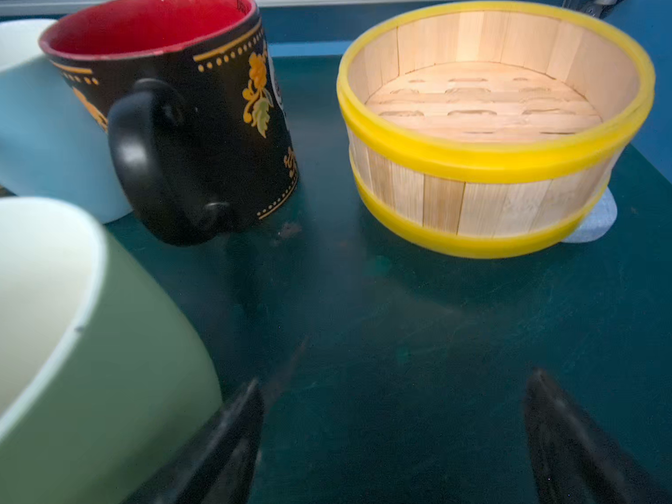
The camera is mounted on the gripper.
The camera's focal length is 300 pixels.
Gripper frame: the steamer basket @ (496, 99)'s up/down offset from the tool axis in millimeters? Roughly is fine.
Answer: up by 67
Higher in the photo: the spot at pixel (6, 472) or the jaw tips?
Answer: the jaw tips
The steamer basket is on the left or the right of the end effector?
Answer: right
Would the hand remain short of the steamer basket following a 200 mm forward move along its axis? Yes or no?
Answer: no
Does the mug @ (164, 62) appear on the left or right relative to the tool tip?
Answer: left
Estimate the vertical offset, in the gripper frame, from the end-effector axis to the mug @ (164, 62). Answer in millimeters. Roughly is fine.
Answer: up by 89
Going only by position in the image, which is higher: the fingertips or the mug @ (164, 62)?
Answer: the mug @ (164, 62)
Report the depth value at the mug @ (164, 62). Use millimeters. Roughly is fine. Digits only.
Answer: 136
